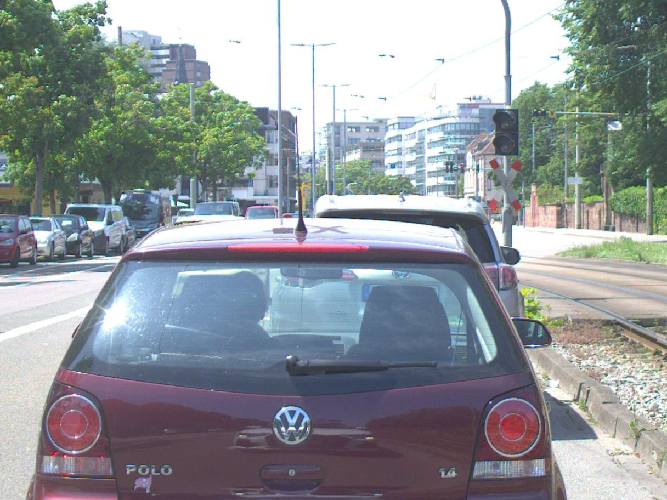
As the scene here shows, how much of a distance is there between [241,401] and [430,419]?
53 cm

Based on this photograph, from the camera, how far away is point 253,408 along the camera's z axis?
525 centimetres

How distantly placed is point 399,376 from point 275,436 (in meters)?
1.46

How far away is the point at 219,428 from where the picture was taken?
5.24 meters

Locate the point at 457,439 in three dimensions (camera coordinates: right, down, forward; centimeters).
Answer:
(35, 52, 523)

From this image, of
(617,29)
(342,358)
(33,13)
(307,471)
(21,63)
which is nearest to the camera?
(307,471)

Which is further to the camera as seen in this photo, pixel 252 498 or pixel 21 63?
pixel 21 63

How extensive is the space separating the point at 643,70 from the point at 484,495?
70.6 metres

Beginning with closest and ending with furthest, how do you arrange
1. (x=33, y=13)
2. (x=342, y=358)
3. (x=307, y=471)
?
(x=307, y=471)
(x=342, y=358)
(x=33, y=13)

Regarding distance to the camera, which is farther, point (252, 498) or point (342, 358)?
point (342, 358)

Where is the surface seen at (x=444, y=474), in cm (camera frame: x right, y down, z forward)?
(31, 62, 520)

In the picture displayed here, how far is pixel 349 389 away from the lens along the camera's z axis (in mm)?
5183

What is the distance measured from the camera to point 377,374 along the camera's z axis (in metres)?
6.04

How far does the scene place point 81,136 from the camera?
238 ft

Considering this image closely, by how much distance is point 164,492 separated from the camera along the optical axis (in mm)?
5216

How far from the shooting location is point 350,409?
523 centimetres

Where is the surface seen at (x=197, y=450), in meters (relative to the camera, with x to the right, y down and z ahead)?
(-0.37, 0.55, 5.19)

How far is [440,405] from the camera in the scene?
532 cm

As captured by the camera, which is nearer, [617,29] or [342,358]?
[342,358]

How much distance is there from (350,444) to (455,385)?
1.20 feet

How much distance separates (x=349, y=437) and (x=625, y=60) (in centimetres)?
7117

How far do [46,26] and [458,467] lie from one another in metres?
45.5

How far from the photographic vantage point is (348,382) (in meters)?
5.17
